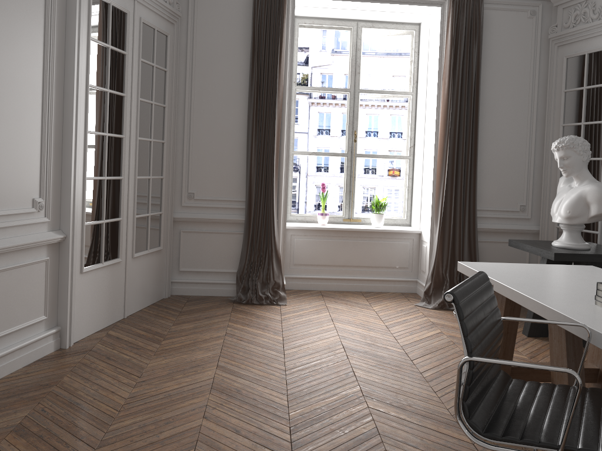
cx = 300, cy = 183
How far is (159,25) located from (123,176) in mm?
1460

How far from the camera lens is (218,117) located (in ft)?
16.9

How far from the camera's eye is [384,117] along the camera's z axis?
879 centimetres

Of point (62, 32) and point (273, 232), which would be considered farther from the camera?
point (273, 232)

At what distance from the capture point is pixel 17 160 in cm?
315

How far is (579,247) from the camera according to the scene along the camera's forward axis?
162 inches

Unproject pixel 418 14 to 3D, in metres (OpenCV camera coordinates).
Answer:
(1.27, -1.82, 5.62)

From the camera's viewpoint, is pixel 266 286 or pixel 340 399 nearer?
pixel 340 399

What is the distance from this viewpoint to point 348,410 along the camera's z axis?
283cm

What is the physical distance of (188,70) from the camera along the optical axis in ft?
16.8

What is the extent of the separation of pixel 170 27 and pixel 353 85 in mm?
2119

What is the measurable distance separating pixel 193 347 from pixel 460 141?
3222 mm

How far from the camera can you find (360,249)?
5644 mm

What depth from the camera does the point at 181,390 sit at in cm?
298

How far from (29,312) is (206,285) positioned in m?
2.04

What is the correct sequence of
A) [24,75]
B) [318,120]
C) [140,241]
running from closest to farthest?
[24,75] < [140,241] < [318,120]

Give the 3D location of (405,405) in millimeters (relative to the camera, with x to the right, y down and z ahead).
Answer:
(585, 1246, 2912)

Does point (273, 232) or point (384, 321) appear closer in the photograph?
point (384, 321)

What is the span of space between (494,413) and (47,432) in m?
2.03

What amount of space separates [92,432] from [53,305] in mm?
1305

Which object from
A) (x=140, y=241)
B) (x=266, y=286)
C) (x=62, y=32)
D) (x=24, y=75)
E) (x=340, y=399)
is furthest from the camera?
(x=266, y=286)

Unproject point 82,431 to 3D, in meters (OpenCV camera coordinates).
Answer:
(-1.04, 1.19, 2.49)

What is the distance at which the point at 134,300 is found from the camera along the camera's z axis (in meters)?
4.47
